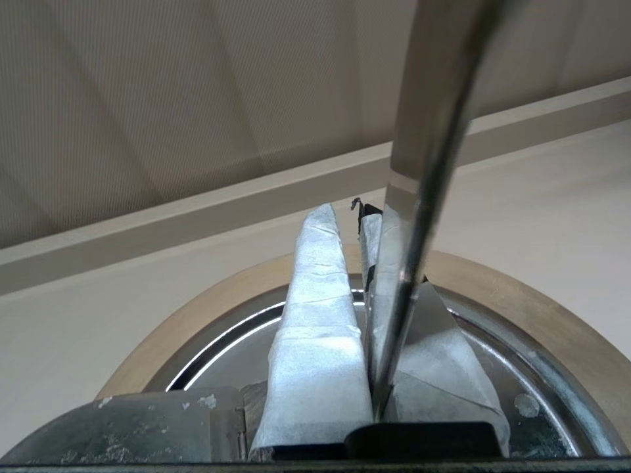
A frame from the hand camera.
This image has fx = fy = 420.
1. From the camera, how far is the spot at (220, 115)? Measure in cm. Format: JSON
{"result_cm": 26.6}
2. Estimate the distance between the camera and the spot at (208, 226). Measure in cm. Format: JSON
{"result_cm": 28.9}
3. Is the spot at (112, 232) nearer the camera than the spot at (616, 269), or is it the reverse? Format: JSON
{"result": "spot at (616, 269)"}
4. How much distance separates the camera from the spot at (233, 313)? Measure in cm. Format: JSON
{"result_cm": 24.5}
